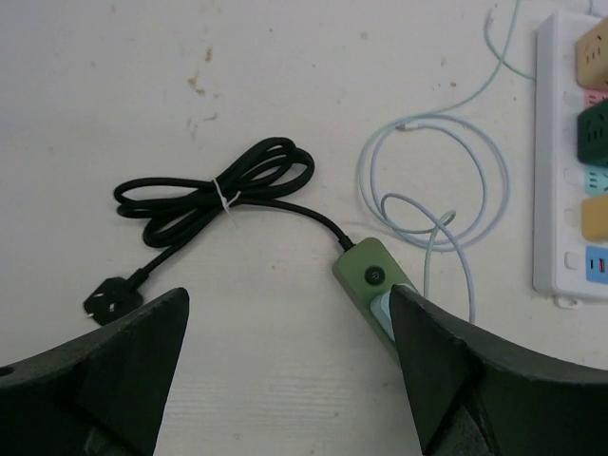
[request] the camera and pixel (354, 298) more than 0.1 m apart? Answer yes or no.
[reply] Yes
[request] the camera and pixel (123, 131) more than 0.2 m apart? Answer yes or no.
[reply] Yes
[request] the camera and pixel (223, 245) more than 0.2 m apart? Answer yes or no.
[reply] Yes
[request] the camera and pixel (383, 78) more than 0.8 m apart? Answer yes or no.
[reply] No
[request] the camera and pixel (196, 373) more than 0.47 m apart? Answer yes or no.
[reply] No
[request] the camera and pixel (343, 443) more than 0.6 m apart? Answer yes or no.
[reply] No
